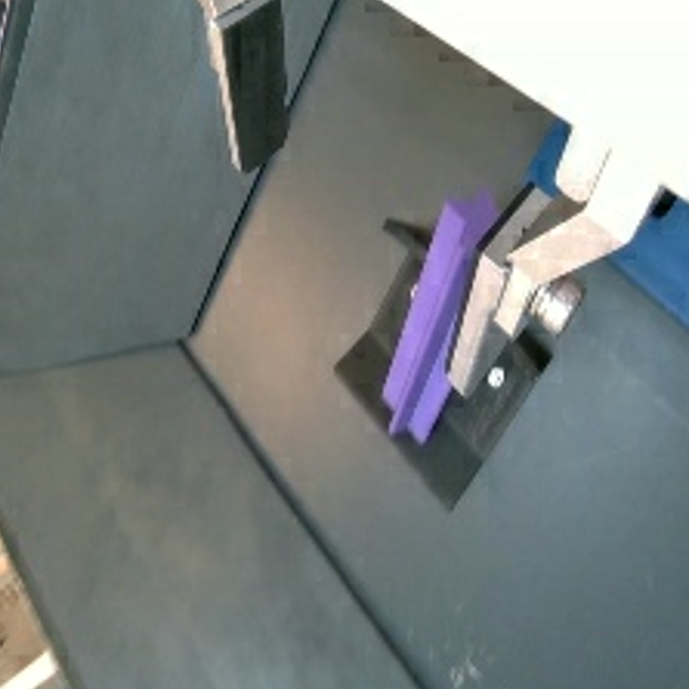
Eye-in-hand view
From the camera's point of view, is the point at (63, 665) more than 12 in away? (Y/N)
Y
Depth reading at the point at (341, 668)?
15.8 in
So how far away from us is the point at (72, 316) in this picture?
18.6 in
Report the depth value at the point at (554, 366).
13.6 in
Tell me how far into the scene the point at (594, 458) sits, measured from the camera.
13.3 in
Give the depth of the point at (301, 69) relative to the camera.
16.2 in
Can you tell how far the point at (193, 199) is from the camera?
17.4 in
